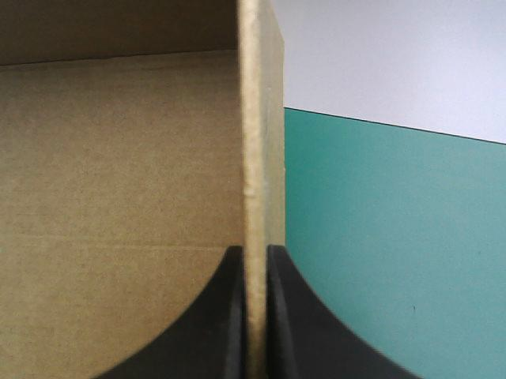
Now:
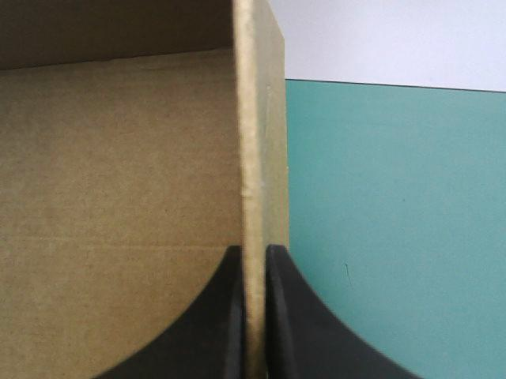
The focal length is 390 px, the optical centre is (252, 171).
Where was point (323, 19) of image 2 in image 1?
[408, 67]
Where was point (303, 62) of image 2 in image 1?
[384, 105]
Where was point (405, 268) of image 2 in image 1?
[470, 314]
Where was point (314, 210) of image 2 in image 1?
[382, 245]
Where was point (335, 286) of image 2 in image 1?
[396, 320]
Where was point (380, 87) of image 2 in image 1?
[460, 136]
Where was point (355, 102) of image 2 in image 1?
[433, 147]
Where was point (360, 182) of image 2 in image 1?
[431, 225]
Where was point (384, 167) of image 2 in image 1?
[457, 214]
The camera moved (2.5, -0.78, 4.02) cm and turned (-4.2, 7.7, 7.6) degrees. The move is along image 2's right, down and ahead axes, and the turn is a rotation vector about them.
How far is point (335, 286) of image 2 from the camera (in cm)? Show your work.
Same point in image 1: (396, 320)
Lens distortion: small
Without the rotation = (396, 320) rotated by (4.2, -7.7, -7.6) degrees = (352, 267)
Shift in y = 267 - 286 = -19 px
Pixels from centre = 267 - 171 = 96 px
Depth = (focal length * move down - pixels from centre * move ahead) / shift = (390 * (-0.78) - 96 * 4.02) / (-19) = (-304.2 - 385.92) / (-19) = -690.12 / (-19) = 36.3 cm
